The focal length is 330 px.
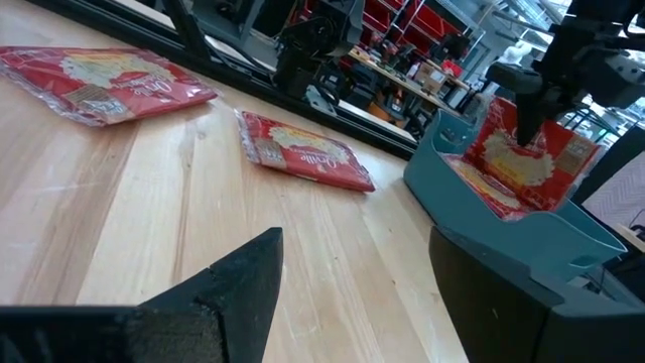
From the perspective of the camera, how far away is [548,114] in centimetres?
40.7

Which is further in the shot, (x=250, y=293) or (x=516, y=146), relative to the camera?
(x=516, y=146)

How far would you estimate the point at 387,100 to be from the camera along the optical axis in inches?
122.28

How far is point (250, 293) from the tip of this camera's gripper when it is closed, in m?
0.04

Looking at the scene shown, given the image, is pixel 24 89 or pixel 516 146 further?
pixel 516 146

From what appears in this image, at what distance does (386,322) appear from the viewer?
255 millimetres

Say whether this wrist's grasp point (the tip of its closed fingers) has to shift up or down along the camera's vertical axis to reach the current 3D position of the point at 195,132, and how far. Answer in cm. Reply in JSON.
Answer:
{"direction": "up", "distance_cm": 6.7}

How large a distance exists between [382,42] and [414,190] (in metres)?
3.09

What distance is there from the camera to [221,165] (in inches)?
11.71

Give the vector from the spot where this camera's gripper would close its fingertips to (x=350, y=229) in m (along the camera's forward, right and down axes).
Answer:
(0.220, 0.016, 0.029)

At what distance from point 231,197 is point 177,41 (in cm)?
26.7

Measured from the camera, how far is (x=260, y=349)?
0.273 feet

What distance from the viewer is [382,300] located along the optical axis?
0.888 feet

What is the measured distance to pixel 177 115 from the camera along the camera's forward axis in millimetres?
323

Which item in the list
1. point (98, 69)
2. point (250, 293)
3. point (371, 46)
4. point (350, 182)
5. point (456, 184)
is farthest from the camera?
point (371, 46)

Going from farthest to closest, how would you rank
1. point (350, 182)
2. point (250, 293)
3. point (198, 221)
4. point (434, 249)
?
point (350, 182)
point (198, 221)
point (434, 249)
point (250, 293)

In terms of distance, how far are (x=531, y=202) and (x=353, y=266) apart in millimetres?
282

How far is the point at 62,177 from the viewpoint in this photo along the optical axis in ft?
0.66

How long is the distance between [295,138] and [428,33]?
13.317 ft

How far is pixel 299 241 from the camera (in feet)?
0.90

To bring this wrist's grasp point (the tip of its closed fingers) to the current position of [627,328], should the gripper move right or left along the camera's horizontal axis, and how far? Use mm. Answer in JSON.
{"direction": "right", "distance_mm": 31}

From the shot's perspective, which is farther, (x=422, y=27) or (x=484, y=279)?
(x=422, y=27)

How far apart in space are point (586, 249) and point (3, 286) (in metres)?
0.46

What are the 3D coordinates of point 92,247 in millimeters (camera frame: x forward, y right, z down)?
(177, -127, 36)

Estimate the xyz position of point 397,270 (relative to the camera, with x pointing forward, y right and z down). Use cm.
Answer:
(31.8, 7.2, 8.6)

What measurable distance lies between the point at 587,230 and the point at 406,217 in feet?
0.80

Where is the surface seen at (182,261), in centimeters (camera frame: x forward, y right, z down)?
(20.0, -8.7, 4.9)
